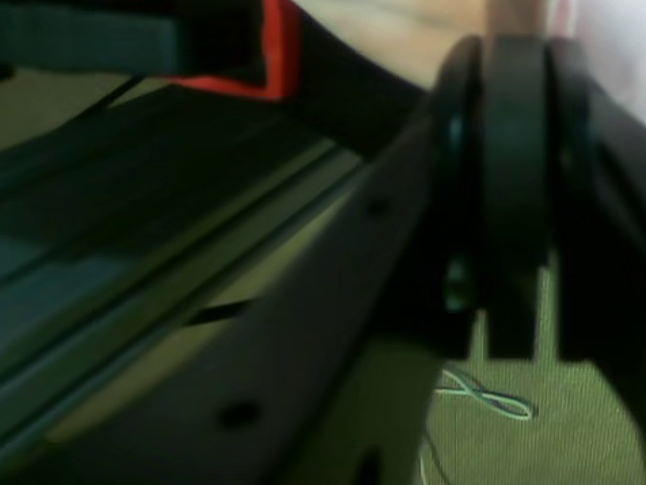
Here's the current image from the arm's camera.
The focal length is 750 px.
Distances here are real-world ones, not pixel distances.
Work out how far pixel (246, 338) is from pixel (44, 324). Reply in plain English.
Close to 160mm.
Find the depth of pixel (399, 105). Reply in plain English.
Depth: 163mm.
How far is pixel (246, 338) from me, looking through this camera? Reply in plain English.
Somewhere near 72mm.
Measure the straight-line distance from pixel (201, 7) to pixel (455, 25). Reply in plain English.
Straight line: 59mm.
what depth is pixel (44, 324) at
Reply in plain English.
219mm or so.
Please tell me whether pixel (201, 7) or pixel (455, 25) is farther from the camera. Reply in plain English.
My answer is pixel (201, 7).
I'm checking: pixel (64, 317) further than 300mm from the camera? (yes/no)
No.
